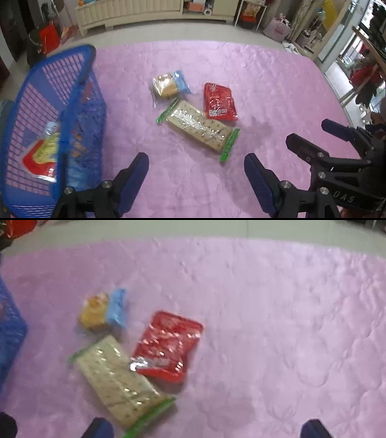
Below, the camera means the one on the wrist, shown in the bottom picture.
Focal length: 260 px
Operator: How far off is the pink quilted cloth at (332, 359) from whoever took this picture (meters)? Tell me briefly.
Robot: Looking through the camera, the pink quilted cloth at (332, 359) is about 0.270m away.
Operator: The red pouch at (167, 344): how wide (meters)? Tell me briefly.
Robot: The width across the red pouch at (167, 344) works out to 0.061m.
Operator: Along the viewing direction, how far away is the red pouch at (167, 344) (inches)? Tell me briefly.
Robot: From where the picture was taken, the red pouch at (167, 344) is about 10.9in away.
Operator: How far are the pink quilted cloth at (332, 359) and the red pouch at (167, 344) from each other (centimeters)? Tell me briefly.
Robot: Between the pink quilted cloth at (332, 359) and the red pouch at (167, 344), the distance is 18.5cm.
